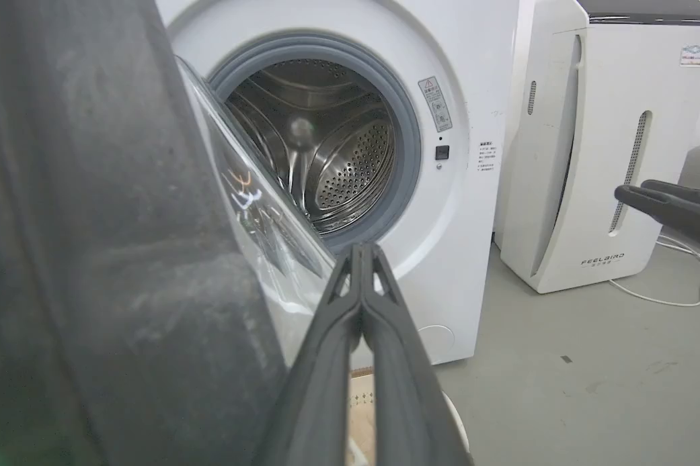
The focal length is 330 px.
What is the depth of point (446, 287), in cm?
61.1
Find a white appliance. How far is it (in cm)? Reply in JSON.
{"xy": [600, 133], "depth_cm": 71.1}
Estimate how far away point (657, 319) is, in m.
0.815
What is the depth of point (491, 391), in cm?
66.8
